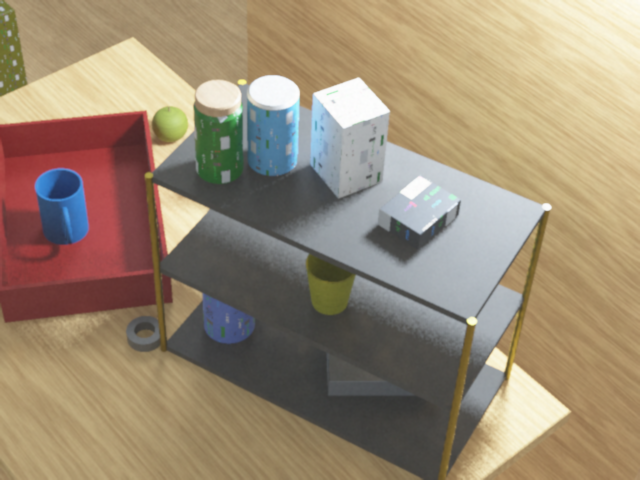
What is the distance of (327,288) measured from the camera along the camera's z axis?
1671 mm

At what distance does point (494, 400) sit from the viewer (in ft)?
6.125

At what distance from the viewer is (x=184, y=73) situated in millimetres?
3834

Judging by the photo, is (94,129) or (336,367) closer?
(336,367)

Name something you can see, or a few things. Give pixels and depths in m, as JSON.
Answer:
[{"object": "cup", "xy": [328, 292], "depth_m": 1.678}]

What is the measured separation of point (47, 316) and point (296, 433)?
440 millimetres

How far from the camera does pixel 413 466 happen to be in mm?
1769

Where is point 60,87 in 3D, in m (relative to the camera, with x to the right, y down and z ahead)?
(-0.481, -0.283, 2.324)

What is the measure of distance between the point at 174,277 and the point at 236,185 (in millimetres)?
205

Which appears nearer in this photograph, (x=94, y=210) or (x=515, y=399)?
(x=515, y=399)

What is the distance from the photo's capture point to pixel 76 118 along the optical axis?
2.154m

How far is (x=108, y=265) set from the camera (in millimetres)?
2021

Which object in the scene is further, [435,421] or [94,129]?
[94,129]

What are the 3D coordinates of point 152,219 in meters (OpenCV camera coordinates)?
(-0.227, -0.028, 1.698)

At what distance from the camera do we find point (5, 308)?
1912mm

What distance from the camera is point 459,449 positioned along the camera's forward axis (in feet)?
5.877

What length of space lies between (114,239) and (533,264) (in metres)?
0.723

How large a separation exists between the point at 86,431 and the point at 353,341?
16.54 inches
